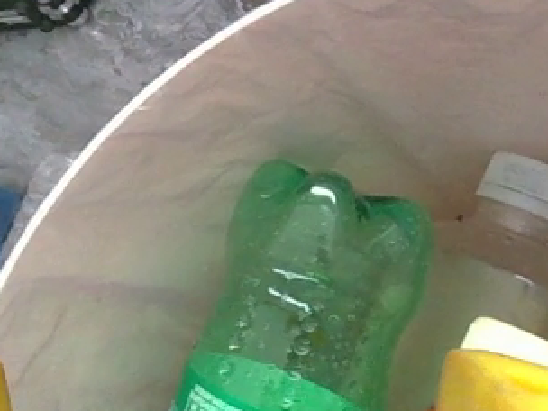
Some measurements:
### Between the spot at (x=186, y=71) and the green bottle @ (x=296, y=374), how far is it in mm?
It's about 88 millimeters.

### Please verify whether the lens is less than 300 millimeters from the green bottle @ (x=296, y=374).
yes

### Please tell me whether the spot at (x=186, y=71) or the spot at (x=482, y=310) is farther from the camera.
The spot at (x=482, y=310) is more distant.

### Depth reading at the spot at (x=256, y=374) in mm?
Close to 201 millimeters.

### the spot at (x=204, y=242) or the spot at (x=36, y=269) nearer to camera
The spot at (x=36, y=269), by the look of it.

### Work out how far the spot at (x=395, y=357) is from the camera's viewpoint. (Unit: mm)
Roughly 222 millimeters.

### How far are the spot at (x=437, y=249) and the spot at (x=482, y=310) from each other in mm?
Approximately 23 millimeters.

